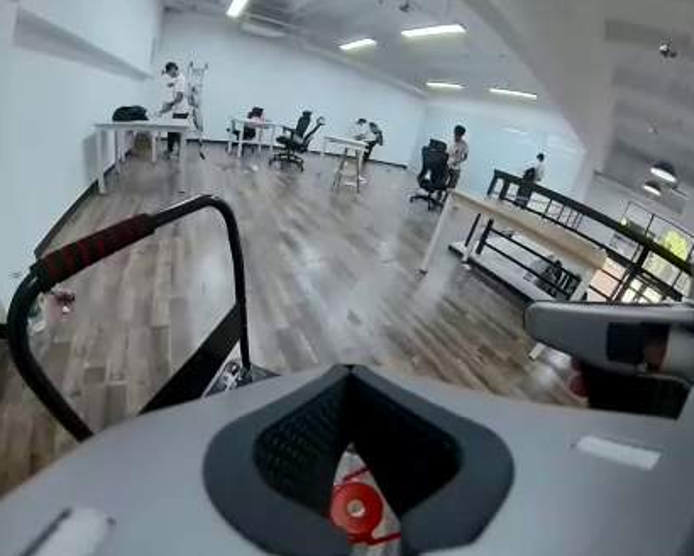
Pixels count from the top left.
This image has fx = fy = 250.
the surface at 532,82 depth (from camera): 3.96 m
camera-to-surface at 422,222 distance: 3.36 m
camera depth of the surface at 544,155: 4.62 m
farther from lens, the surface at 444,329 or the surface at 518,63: the surface at 518,63
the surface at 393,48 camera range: 4.69 m
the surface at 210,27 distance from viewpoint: 3.48 m
